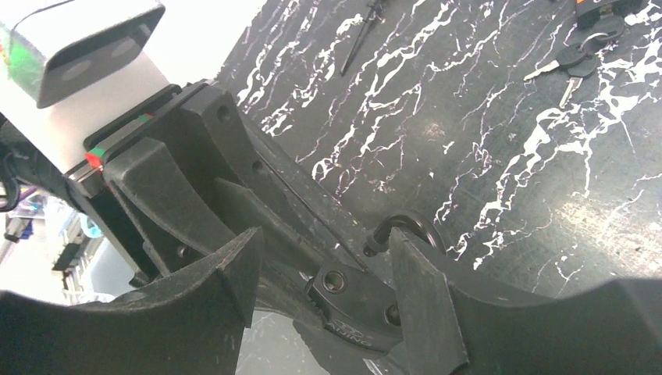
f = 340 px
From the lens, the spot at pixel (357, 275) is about 16.6 cm away.
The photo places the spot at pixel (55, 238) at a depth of 88.1 cm.
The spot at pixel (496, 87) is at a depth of 35.6 cm.
